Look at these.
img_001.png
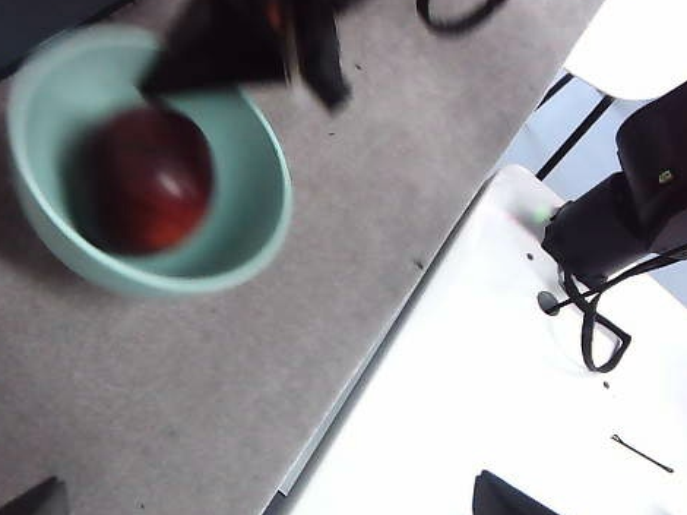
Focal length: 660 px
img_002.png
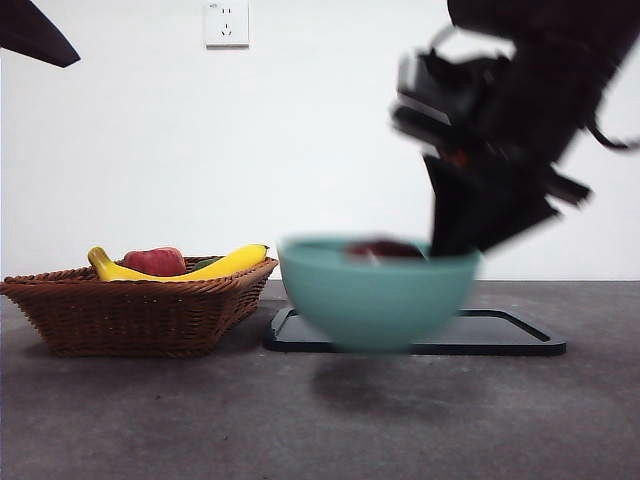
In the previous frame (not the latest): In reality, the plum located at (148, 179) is 6 cm wide.
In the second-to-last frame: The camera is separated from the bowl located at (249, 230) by 34 cm.
